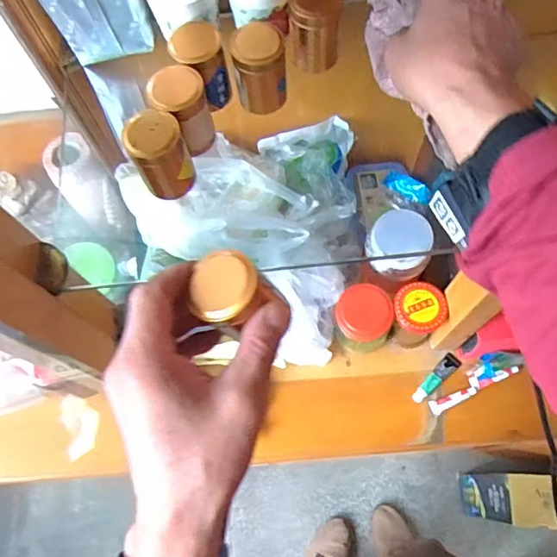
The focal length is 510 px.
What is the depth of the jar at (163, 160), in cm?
41.6
